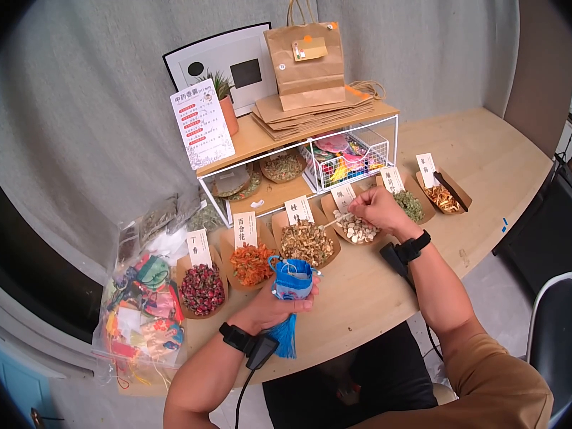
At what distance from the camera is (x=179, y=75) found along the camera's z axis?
41.1 centimetres

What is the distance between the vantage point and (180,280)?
0.443 m

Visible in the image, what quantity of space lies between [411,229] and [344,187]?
22.6cm

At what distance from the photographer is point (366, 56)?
48.4 centimetres

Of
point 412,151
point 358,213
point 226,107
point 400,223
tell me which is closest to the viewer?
point 400,223

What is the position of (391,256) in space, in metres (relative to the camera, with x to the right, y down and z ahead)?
(0.202, 0.082, 0.382)

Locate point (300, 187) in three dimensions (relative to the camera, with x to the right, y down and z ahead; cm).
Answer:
(3.7, -7.0, 57.0)

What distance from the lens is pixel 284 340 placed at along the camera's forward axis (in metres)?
0.355

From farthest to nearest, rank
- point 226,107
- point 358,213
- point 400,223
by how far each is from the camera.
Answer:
point 226,107 → point 358,213 → point 400,223

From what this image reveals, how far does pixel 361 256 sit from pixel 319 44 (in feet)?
1.519

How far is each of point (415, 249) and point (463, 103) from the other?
3.347 ft

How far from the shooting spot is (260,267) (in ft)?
1.455

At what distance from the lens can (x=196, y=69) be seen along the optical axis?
16.58 inches

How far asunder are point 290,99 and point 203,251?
403 millimetres

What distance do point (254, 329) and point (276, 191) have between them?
0.353 meters

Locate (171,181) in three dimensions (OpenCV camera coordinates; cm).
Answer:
(-37.6, -10.8, 64.4)

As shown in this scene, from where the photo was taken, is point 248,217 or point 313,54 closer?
point 313,54

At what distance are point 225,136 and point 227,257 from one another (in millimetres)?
261

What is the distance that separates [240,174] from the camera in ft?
1.858

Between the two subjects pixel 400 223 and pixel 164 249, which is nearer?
pixel 400 223

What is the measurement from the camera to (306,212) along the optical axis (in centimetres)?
50.9

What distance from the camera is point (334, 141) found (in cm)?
59.7

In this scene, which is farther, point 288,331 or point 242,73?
point 242,73
